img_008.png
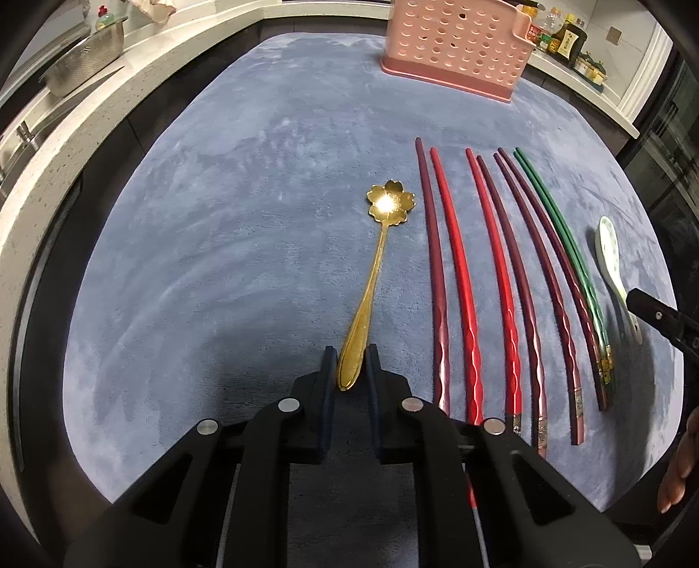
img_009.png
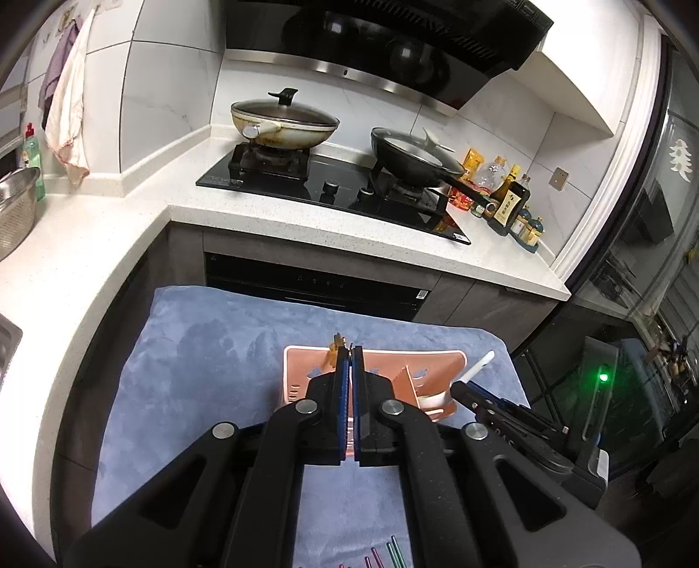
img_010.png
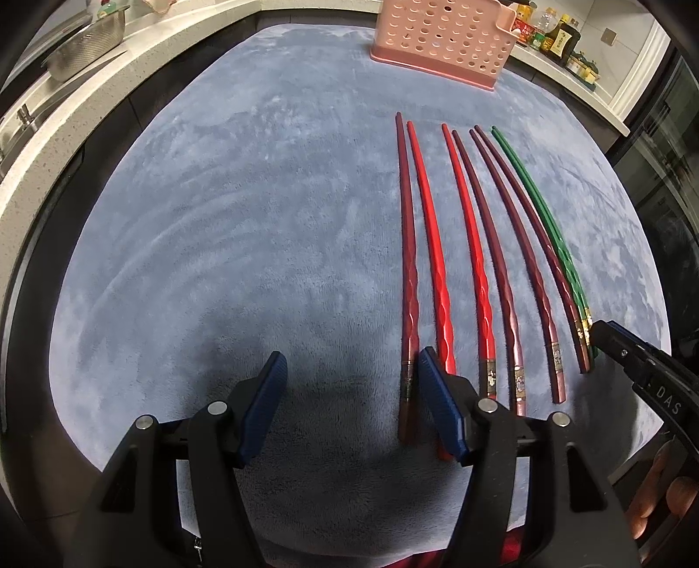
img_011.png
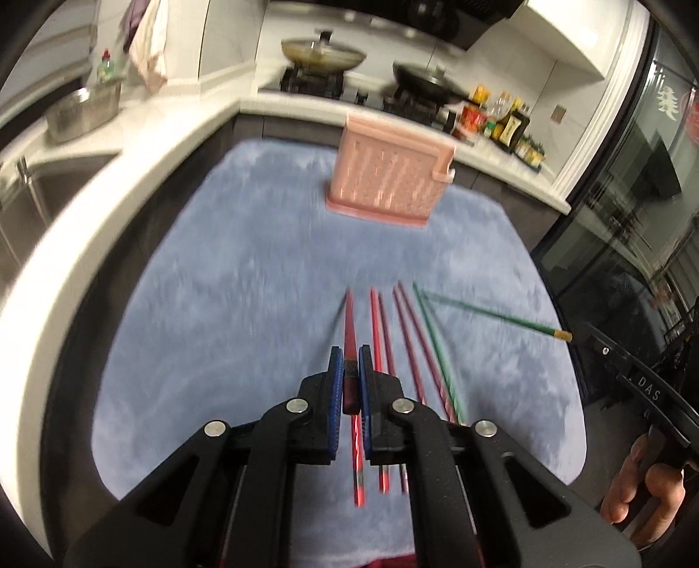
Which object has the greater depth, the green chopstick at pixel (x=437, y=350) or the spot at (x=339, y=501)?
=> the green chopstick at pixel (x=437, y=350)
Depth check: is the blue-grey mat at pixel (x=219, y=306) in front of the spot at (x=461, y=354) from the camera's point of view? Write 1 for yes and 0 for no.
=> 1
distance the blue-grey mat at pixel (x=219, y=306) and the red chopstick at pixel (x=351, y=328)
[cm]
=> 15.2 cm
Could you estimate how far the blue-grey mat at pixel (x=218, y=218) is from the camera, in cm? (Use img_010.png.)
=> 14.5 cm
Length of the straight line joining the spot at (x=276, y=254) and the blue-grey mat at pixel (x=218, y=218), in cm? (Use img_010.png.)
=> 4.7 cm
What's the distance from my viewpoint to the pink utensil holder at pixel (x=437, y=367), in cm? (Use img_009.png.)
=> 27.3 cm
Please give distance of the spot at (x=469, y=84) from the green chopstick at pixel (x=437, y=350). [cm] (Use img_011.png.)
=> 134.9 cm
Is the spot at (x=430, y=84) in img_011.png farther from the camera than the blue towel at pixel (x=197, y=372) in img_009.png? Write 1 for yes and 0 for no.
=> 1
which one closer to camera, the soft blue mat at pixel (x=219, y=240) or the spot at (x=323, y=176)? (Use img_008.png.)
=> the soft blue mat at pixel (x=219, y=240)
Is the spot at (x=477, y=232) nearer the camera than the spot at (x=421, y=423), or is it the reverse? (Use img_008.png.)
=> the spot at (x=421, y=423)
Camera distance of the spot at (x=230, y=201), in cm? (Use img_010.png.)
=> 15.0 cm
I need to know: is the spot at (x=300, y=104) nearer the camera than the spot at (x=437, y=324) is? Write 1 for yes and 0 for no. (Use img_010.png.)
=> 0
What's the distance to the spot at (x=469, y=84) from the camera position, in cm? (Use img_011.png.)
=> 96.6 cm
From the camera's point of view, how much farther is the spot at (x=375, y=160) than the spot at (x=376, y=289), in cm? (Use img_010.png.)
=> 3.7 cm
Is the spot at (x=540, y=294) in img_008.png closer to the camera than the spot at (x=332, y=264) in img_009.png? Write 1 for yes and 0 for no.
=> 1
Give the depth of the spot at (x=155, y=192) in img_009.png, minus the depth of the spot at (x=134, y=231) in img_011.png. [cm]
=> 15.4 cm
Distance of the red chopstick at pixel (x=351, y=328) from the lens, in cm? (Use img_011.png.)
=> 30.1 cm
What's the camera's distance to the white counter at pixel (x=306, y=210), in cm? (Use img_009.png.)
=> 58.3 cm
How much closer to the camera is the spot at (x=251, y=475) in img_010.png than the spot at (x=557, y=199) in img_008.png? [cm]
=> 9.1 cm
